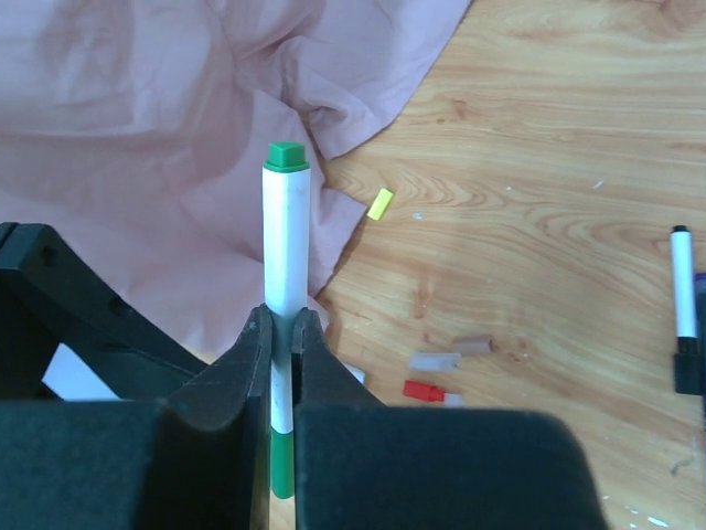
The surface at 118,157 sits 38.7 cm from the camera.
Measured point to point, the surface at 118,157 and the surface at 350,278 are 23.9 cm apart.
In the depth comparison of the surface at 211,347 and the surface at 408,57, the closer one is the surface at 211,347.
